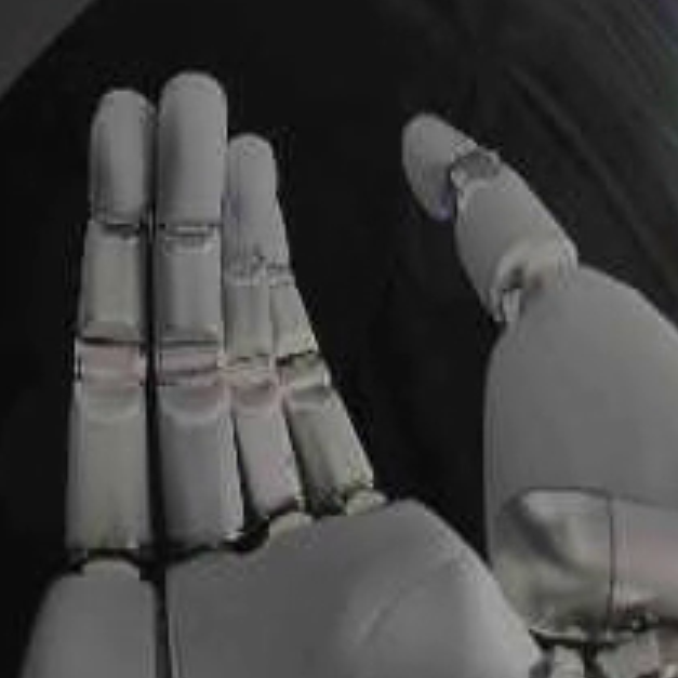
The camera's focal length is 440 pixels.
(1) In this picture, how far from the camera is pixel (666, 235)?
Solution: About 1113mm
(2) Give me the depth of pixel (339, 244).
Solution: About 628mm
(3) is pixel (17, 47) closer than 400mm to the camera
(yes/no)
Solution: Yes
